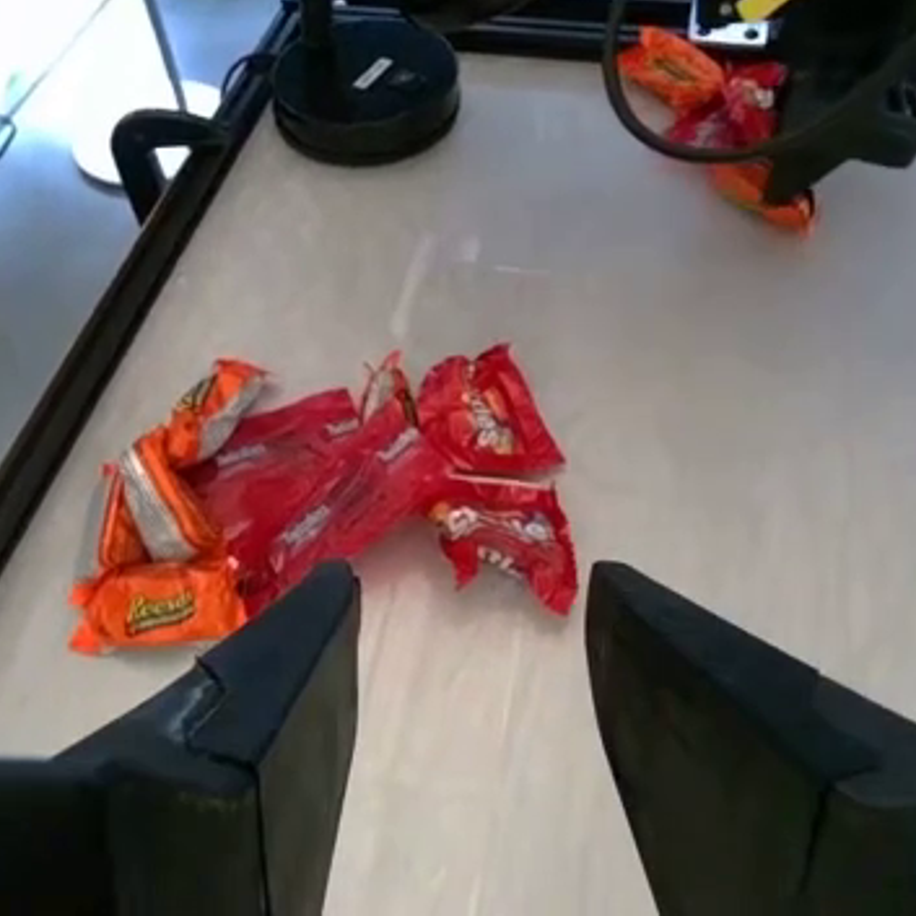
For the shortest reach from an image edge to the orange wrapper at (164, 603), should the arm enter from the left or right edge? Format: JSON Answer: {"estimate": "left"}
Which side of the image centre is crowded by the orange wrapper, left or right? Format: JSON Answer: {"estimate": "left"}
